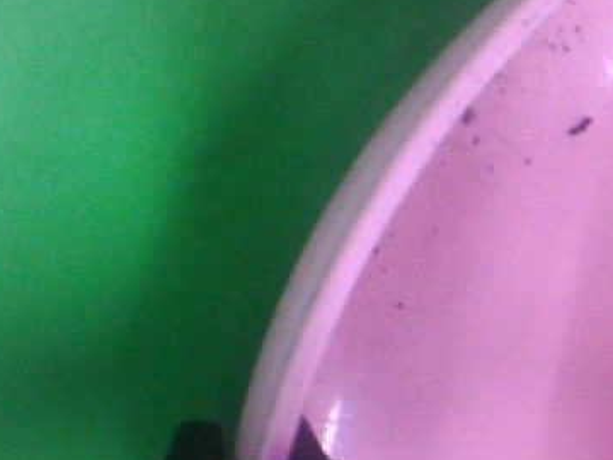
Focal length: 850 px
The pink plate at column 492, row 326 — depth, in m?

Its depth is about 0.130 m.

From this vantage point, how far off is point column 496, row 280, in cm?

The camera is 12.9 cm from point column 496, row 280.

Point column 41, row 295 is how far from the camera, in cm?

Around 11.4 cm.

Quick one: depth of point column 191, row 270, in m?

It's about 0.120 m away.

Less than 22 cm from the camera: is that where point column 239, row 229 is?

Yes.

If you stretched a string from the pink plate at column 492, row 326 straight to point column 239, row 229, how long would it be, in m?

I'd say 0.041 m.

